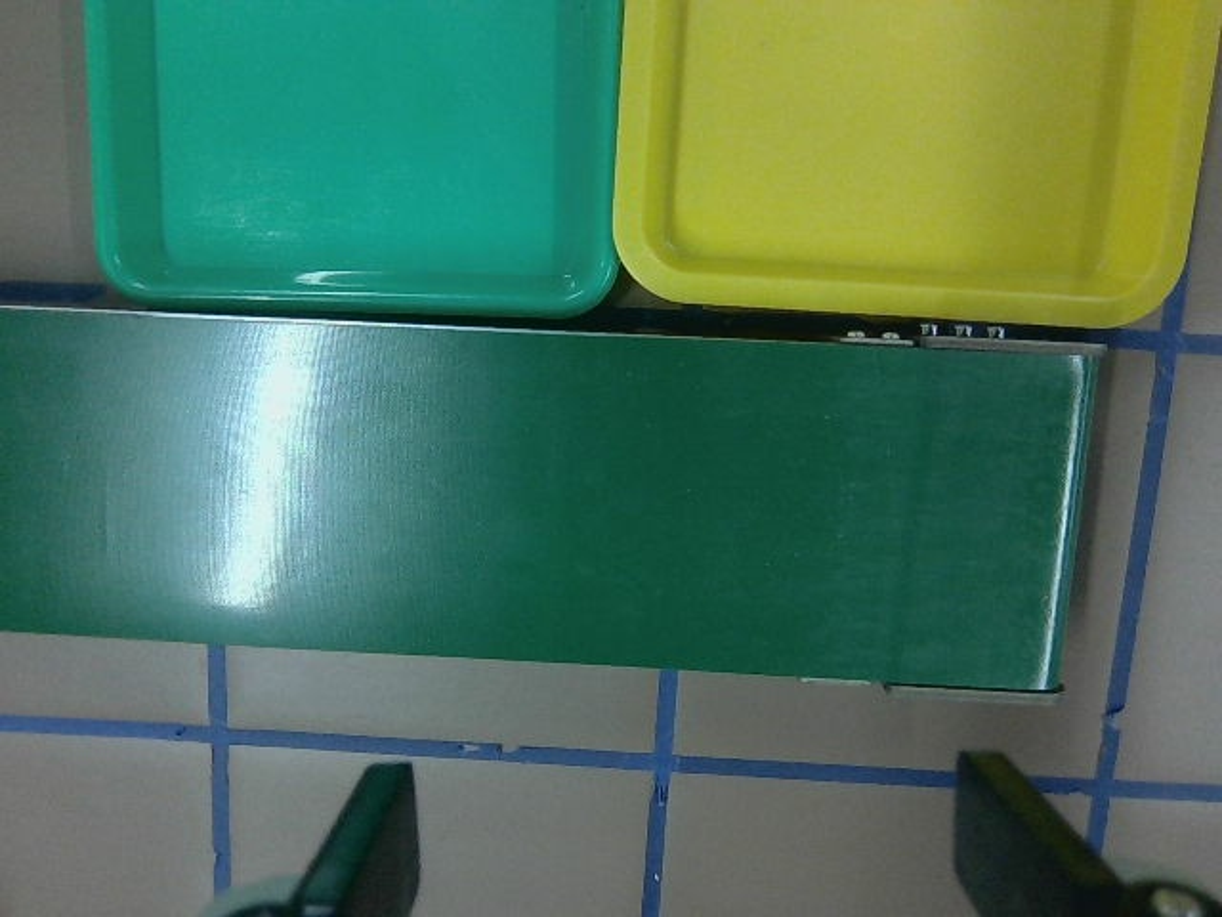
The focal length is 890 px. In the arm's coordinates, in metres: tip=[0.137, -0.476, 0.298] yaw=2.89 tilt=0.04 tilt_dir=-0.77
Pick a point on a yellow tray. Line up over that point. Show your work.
Yellow tray: at (986, 161)
Going straight down, the gripper lands at: (662, 540)
Gap right in the image ≈ 0.159 m
Gap up in the image ≈ 0.173 m
Image right, in the arm's axes = (cos(yaw), sin(yaw)) = (cos(2.89), sin(2.89)) = (-0.969, 0.249)
Image up, in the arm's axes = (-sin(yaw), cos(yaw)) = (-0.249, -0.969)
Move = gap right * image right + gap up * image up = 0.159 * (-0.969, 0.249) + 0.173 * (-0.249, -0.969) = (-0.197, -0.128) m
Target = tip + move = (0.137, -0.476) + (-0.197, -0.128) = (-0.060, -0.604) m
Distance to move = sqrt((-0.197)^2 + (-0.128)^2) = 0.235 m
Already lined up (within 0.02 m)? 0.235 >= 0.02, so no
